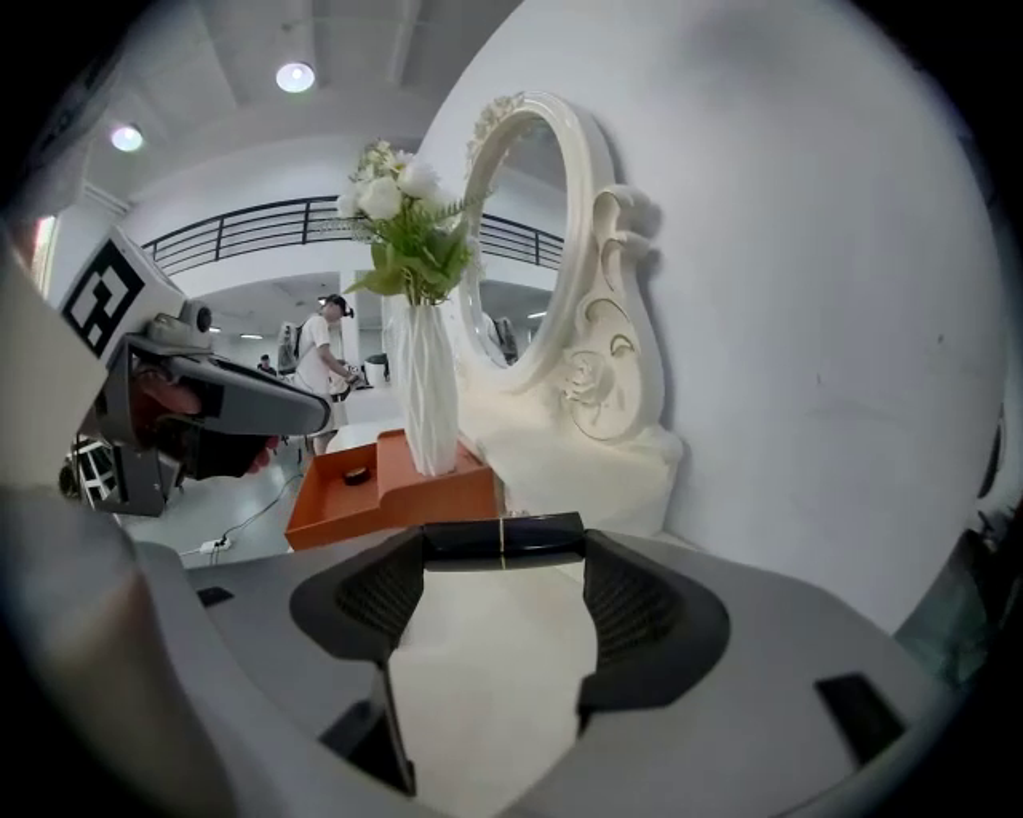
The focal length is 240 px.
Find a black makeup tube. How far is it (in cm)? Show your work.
Position in the image: (536, 536)
Opposite edges: (502, 518), (506, 568)
Size in pixels = sqrt((506 - 502)**2 + (568 - 518)**2) = 50 px
Physical size ~ 2.1 cm
Distance = focal length * physical size / size in pixels = 240 * 2.1 / 50 = 10.1 cm
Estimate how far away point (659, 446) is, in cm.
23.7
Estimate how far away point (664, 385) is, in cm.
26.1
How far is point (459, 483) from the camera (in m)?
0.28
